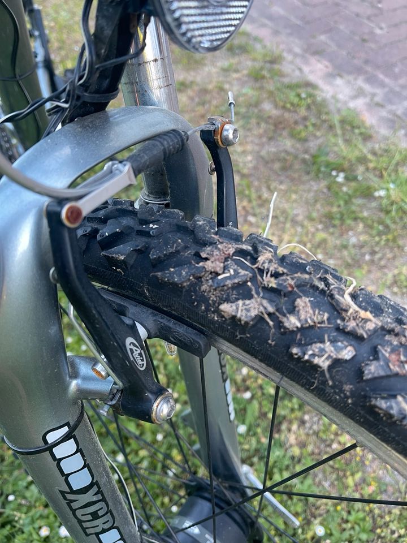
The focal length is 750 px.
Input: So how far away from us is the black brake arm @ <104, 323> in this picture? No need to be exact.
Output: 37 cm
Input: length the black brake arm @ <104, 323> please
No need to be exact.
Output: 12 cm
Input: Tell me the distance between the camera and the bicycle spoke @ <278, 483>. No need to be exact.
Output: 50 cm
